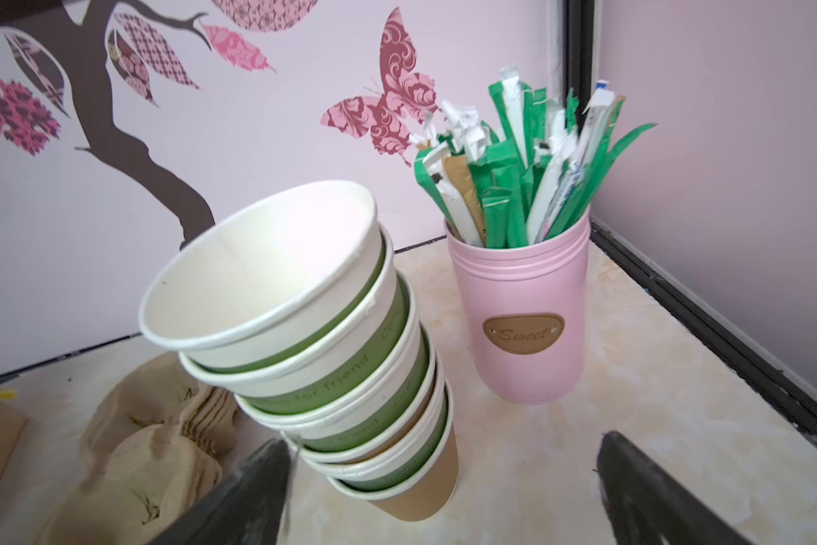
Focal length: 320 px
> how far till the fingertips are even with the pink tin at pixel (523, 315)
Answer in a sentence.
Measured along the approach axis, the fingertips are short of the pink tin at pixel (523, 315) by 120 millimetres.
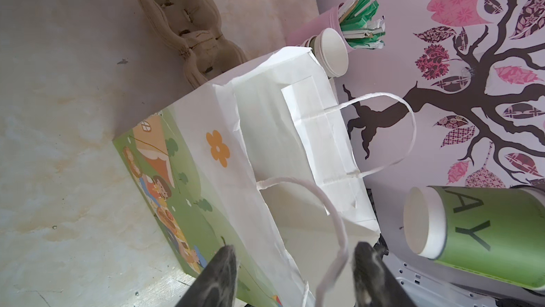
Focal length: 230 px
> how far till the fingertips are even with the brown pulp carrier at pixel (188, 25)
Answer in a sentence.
Measured along the approach axis, the fingertips are short of the brown pulp carrier at pixel (188, 25) by 358 millimetres.
